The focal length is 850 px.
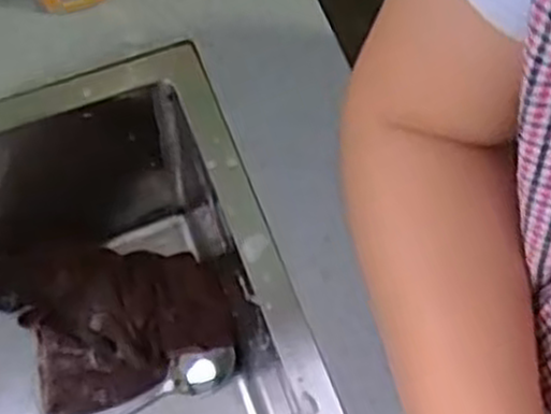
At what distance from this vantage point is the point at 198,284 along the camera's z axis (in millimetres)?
710

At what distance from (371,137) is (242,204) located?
0.639 ft

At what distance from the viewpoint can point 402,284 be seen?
1.253 feet

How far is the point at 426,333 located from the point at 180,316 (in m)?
0.347

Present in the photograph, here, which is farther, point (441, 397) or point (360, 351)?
point (360, 351)

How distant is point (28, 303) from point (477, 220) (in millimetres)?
469

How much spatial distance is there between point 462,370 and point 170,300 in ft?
1.191

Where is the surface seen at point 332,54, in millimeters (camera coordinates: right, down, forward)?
(40, -107, 595)

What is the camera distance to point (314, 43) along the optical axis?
0.597 meters

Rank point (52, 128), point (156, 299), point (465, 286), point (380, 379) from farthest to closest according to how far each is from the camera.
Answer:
point (156, 299) → point (52, 128) → point (380, 379) → point (465, 286)

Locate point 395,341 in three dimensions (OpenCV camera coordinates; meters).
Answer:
(0.058, 0.065, 0.407)

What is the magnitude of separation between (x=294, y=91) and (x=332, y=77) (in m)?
0.028

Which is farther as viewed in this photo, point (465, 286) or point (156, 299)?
point (156, 299)

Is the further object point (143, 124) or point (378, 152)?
point (143, 124)

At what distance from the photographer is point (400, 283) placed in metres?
0.383

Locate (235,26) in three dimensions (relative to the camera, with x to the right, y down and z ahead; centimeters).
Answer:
(-2.8, -12.7, 59.5)

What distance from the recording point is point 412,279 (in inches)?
14.74

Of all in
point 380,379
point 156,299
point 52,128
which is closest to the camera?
point 380,379

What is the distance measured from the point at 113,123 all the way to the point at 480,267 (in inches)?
13.09

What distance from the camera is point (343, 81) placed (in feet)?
1.956

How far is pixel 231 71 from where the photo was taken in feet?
1.929

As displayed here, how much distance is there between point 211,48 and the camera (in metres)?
0.583

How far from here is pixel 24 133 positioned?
584 mm
